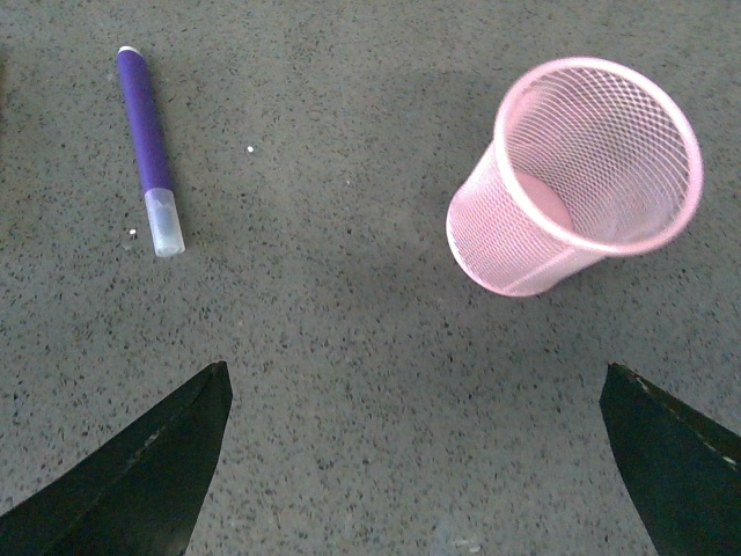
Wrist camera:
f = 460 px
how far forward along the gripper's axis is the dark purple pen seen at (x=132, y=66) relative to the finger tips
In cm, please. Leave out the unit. 22.2
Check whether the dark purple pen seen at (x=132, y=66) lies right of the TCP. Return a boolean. false
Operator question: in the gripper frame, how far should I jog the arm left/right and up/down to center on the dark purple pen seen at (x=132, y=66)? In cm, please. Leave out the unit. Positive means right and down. -14.9, -4.6
